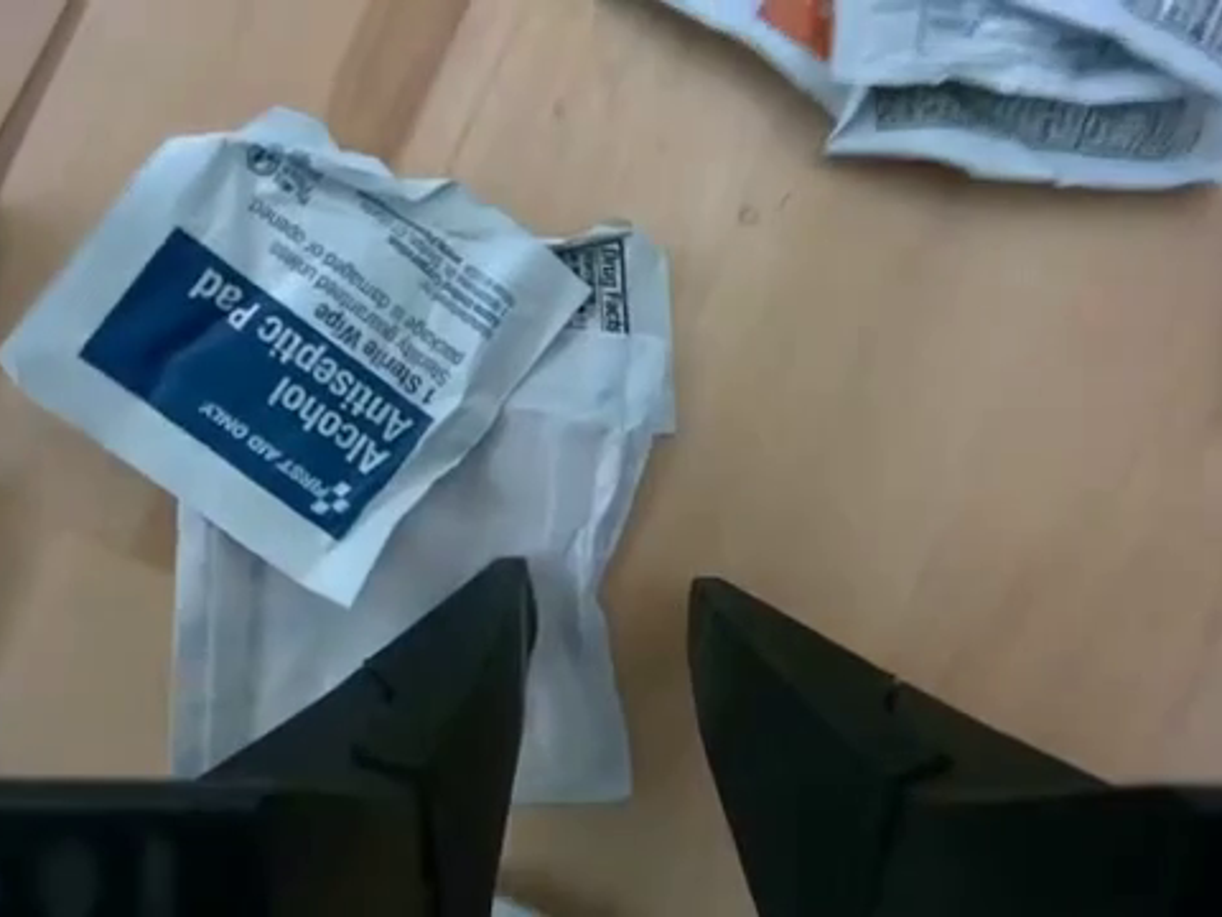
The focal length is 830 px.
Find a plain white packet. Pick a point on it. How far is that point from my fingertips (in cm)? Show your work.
Where the fingertips would meet: pixel (595, 612), depth ≈ 11.0 cm
Plain white packet: pixel (1017, 138), depth ≈ 10.7 cm
Forward = object depth - fingertip depth = 10.7 - 11.0 = -0.3 cm
Right of the fingertips ≈ 5.5 cm
Down from the fingertips ≈ -6.2 cm
Straight-line distance = √(forward² + right² + down²) = √((-0.3)² + 5.5² + (-6.2)²) = 8.3 cm
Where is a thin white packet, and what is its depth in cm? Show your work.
Location: (294, 322)
Opposite edges: (121, 199), (467, 451)
Size in the image = √((467 - 121)² + (451 - 199)²) = 428 px
Real size ≈ 5.0 cm
Distance = focal length · real size / size in the image = 830 · 5.0 / 428 = 9.7 cm
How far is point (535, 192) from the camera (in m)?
0.106
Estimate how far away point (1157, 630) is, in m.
0.119
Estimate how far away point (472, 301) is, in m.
0.101
